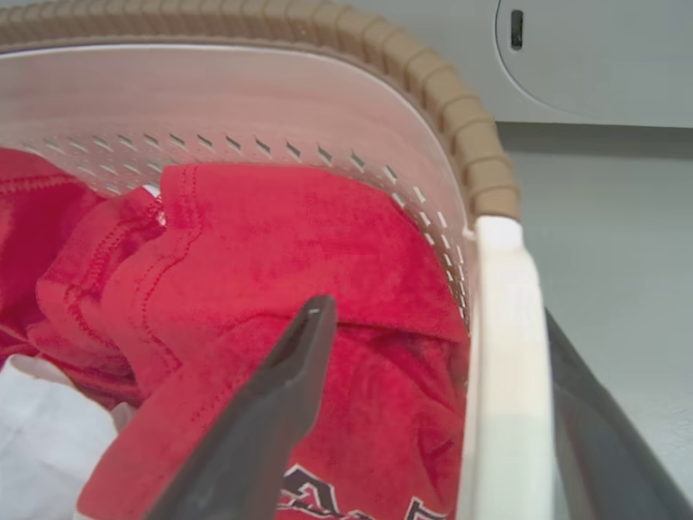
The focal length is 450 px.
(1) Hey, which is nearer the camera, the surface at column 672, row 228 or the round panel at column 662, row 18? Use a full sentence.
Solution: Between the surface at column 672, row 228 and the round panel at column 662, row 18, the one closer to the camera is the round panel at column 662, row 18.
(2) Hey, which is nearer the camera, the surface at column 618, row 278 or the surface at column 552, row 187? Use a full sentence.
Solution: Between the surface at column 618, row 278 and the surface at column 552, row 187, the one closer to the camera is the surface at column 618, row 278.
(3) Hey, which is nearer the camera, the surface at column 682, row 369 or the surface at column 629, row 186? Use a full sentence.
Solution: Between the surface at column 682, row 369 and the surface at column 629, row 186, the one closer to the camera is the surface at column 682, row 369.
